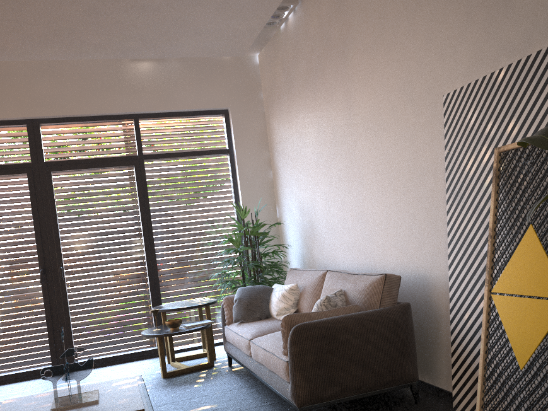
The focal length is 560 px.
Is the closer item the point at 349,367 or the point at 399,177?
the point at 349,367

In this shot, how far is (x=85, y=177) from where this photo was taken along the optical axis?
661cm

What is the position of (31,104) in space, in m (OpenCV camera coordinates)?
(-2.70, -1.12, 6.34)

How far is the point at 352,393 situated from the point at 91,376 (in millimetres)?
3445

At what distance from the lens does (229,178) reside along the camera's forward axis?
7115mm

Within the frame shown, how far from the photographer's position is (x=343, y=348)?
358 centimetres

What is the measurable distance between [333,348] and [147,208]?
378cm

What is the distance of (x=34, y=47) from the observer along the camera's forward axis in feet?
18.7

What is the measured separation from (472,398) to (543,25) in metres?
2.07

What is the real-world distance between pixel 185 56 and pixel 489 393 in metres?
4.93

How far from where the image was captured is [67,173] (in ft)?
21.5

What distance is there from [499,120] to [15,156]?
17.5ft

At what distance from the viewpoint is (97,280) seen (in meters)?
6.54

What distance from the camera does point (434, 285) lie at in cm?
384

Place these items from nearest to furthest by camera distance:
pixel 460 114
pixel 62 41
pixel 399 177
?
pixel 460 114
pixel 399 177
pixel 62 41

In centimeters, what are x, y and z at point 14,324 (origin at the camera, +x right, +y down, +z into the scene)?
(-292, 135, 624)

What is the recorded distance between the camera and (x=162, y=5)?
5.12m

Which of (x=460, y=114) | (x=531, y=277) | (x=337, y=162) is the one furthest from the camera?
(x=337, y=162)

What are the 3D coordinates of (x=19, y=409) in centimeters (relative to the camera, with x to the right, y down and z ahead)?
(-173, 139, 373)

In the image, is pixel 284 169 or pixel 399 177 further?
pixel 284 169

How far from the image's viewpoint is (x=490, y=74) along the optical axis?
123 inches

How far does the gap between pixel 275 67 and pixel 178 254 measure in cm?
252
